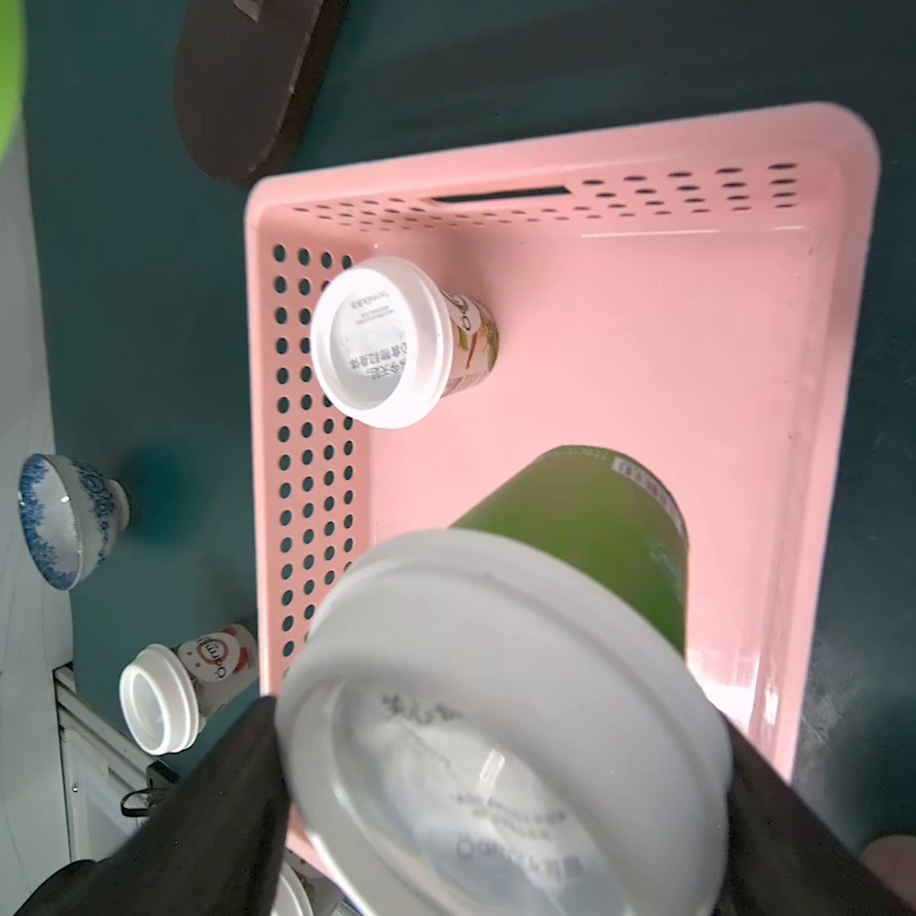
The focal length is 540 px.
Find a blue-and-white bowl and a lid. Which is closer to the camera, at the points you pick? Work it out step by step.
Blue-and-white bowl: pixel (72, 504), depth ~ 45.9 cm
Lid: pixel (482, 794), depth ~ 8.5 cm
Depths: 8.5 < 45.9
Closer to the camera: lid
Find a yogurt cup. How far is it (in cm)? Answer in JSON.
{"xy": [178, 684], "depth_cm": 38.3}
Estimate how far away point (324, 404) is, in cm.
32.9
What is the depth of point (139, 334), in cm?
49.5
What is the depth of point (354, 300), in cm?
24.0
